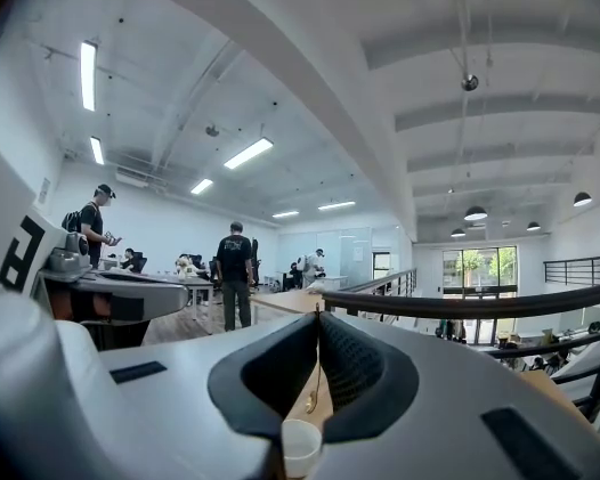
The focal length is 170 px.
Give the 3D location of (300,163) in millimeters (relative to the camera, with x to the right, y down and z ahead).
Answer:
(-13, -2080, 4432)

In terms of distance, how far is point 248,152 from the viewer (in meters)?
2.614

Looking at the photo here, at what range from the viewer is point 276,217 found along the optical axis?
677.9 cm

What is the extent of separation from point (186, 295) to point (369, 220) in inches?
240.00

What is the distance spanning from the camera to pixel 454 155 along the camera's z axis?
2.954 m

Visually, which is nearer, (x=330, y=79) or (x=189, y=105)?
(x=330, y=79)

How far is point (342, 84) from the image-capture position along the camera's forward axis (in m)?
0.970

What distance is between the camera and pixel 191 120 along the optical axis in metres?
2.648

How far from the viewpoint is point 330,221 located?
624.6cm

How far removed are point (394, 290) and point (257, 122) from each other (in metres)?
4.273

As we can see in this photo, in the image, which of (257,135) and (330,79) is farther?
(257,135)

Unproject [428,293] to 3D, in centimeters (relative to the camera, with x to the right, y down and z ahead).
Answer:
(454.2, 200.8, 506.5)

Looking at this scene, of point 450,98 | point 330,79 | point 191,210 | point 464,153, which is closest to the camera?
point 330,79

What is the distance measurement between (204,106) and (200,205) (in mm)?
3687

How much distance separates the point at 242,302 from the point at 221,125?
11.101ft

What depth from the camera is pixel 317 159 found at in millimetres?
4168

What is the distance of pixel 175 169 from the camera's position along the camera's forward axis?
467.4 cm

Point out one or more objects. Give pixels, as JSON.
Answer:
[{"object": "cup", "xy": [297, 444]}, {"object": "spoon", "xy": [311, 403]}]
